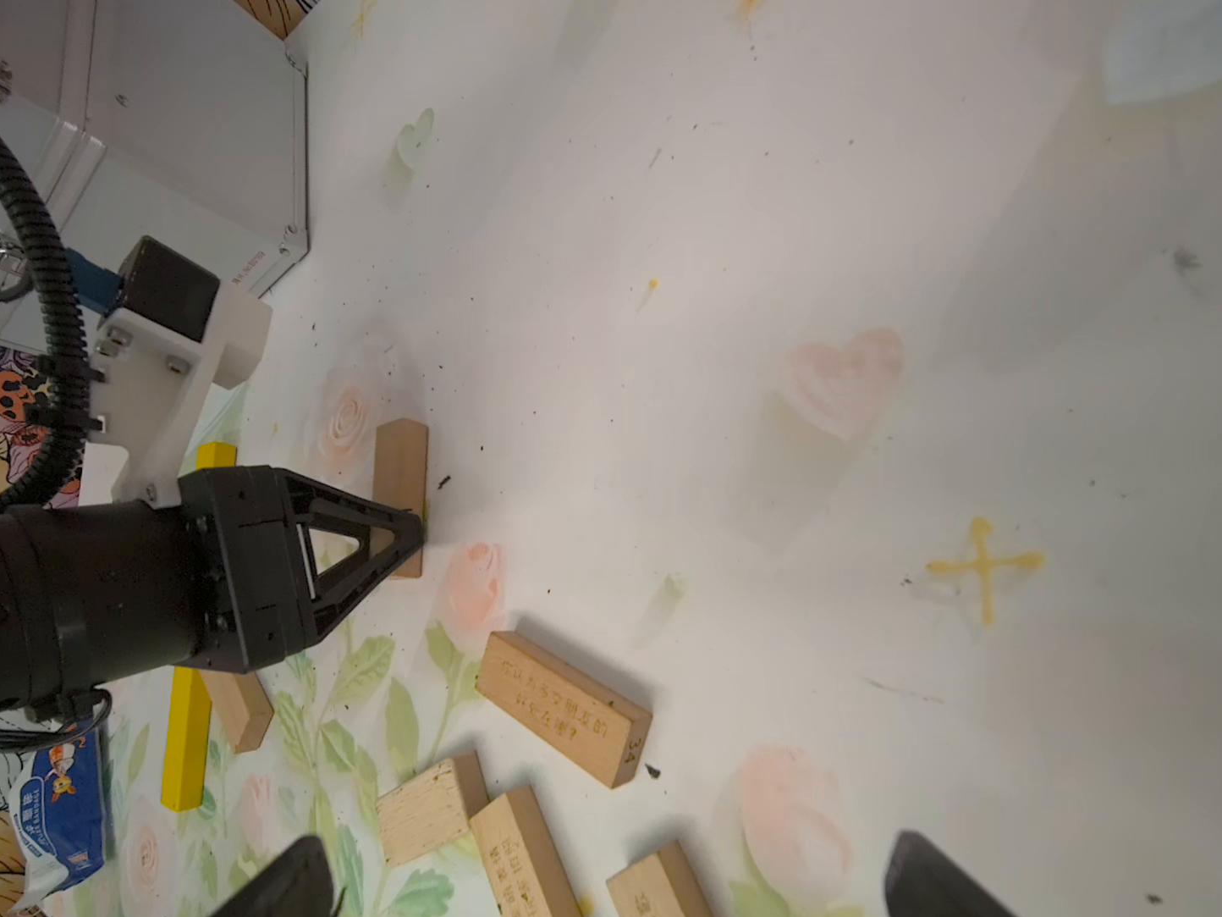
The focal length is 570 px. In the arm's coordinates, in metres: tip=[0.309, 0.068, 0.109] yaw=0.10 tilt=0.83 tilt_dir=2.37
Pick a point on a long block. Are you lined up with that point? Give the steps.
Long block: at (538, 897)
Spot straight below the gripper: (801, 744)
Gap right in the picture ~ -0.093 m
Gap up in the picture ~ -0.060 m
Picture right, in the arm's axes = (cos(yaw), sin(yaw)) = (cos(0.10), sin(0.10)) = (0.995, 0.100)
Picture up, in the arm's axes = (-sin(yaw), cos(yaw)) = (-0.100, 0.995)
Move = gap right * picture right + gap up * picture up = -0.093 * (0.995, 0.100) + (-0.060) * (-0.100, 0.995) = (-0.087, -0.069) m
Target = tip + move = (0.309, 0.068) + (-0.087, -0.069) = (0.222, -0.001) m
Length of the move = sqrt((-0.087)**2 + (-0.069)**2) = 0.111 m
Lined up (within 0.02 m)? 0.111 >= 0.02, so no
